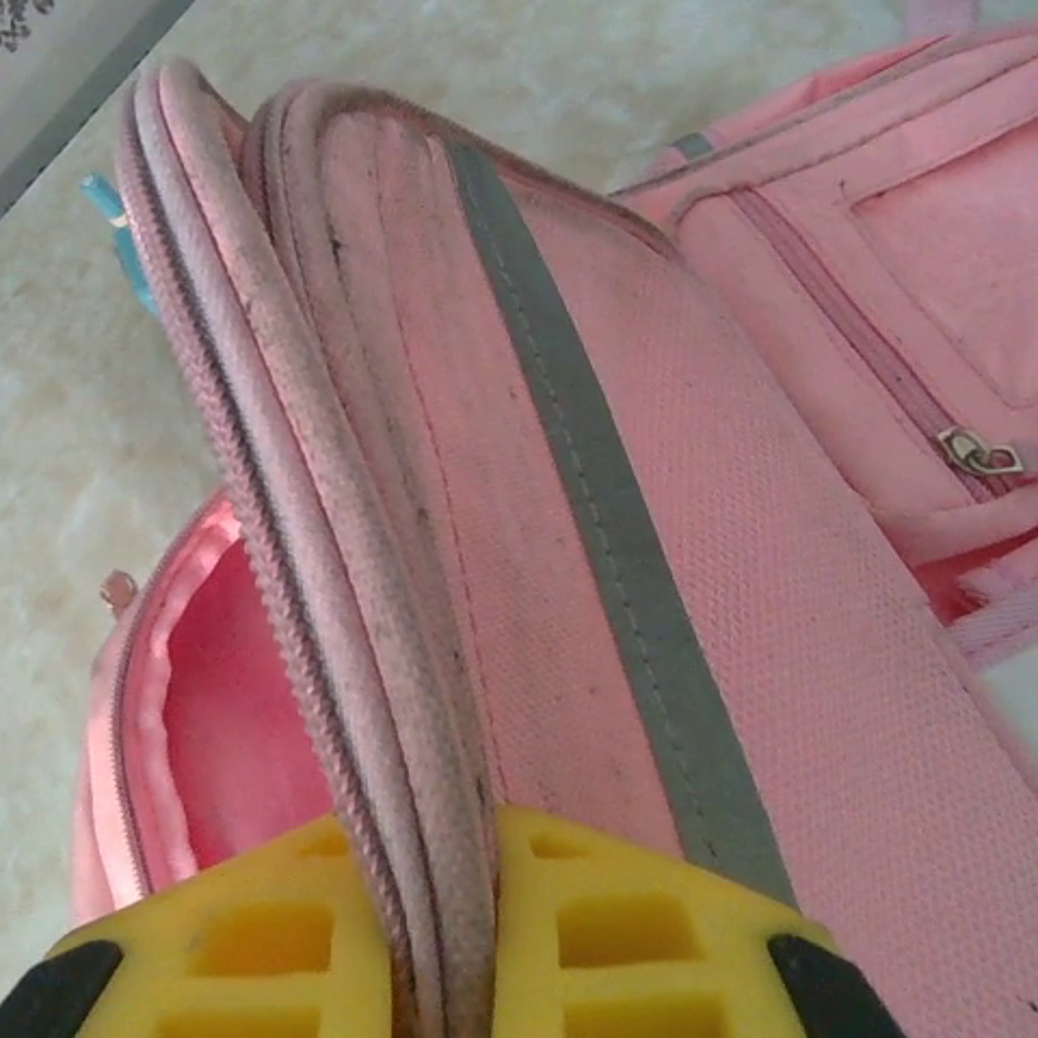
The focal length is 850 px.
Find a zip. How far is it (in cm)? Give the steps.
Pixel: (985, 470)
Edge pixels: (755, 231), (1009, 490)
Size in pixels = sqrt((1009 - 755)**2 + (490 - 231)**2) = 363 px
Real size ~ 12.0 cm
Distance from the camera = focal length * real size / size in pixels = 850 * 12.0 / 363 = 28.1 cm
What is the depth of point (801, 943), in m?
0.063
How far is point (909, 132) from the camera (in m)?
0.302
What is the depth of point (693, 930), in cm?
6.6
